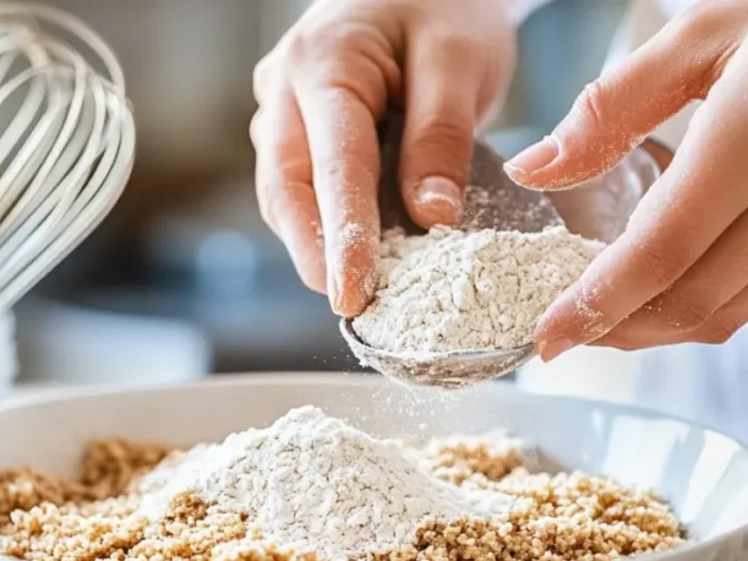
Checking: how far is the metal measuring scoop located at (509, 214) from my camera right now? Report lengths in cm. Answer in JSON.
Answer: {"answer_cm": 77.0}
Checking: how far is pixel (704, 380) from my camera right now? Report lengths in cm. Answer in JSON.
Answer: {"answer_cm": 96.3}
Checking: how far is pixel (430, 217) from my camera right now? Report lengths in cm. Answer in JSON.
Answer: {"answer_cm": 75.0}
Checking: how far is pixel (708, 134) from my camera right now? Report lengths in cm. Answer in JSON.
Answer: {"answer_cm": 63.9}
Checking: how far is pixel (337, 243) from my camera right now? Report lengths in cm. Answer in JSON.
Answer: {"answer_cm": 71.3}
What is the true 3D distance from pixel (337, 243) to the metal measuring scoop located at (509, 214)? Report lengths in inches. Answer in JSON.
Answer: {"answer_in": 3.1}
